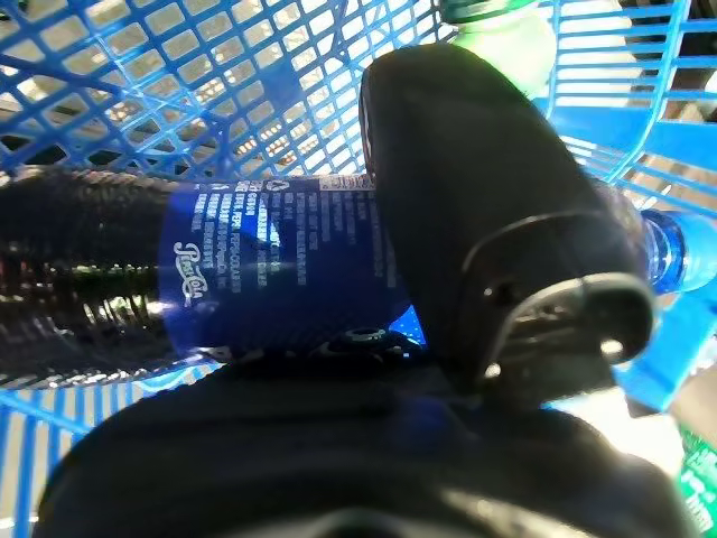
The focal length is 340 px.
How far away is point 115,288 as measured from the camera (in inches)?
3.03

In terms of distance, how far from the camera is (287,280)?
3.09 inches

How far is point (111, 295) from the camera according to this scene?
0.08 metres

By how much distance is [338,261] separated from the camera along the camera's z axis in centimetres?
7.9

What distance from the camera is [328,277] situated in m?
0.08

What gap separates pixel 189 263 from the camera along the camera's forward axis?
0.08m

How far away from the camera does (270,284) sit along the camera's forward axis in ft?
0.26

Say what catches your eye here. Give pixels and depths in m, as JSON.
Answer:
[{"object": "dark cola bottle", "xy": [225, 280], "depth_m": 0.078}]

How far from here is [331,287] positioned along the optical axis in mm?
79
